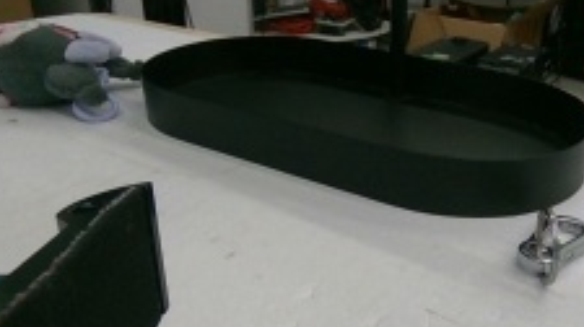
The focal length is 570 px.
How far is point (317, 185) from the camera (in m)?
0.29
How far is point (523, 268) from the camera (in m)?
0.23
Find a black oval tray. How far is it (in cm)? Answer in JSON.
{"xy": [455, 138], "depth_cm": 34.7}
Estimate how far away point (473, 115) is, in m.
0.38
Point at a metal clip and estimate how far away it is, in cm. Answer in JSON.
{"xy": [561, 240], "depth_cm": 23.8}
